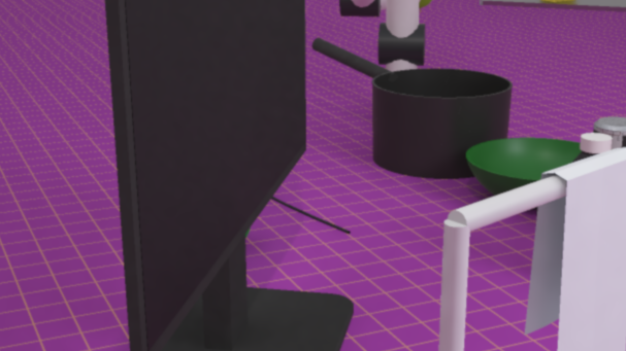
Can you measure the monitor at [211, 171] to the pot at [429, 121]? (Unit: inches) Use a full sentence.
The real-world distance between the monitor at [211, 171] and the pot at [429, 121] is approximately 25.5 in.
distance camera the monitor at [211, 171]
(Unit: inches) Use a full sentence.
In camera coordinates, the monitor at [211, 171] has a depth of 29.3 in.
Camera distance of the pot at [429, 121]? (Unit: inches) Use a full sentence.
The distance from the camera to the pot at [429, 121] is 52.9 in.
